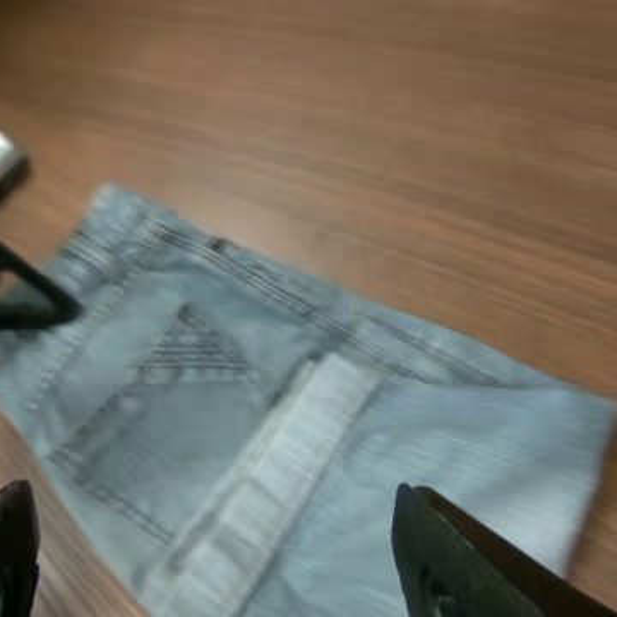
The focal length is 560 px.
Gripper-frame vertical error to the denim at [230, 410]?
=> down 15.8 centimetres
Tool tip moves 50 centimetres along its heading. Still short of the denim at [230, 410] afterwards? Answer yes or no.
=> no
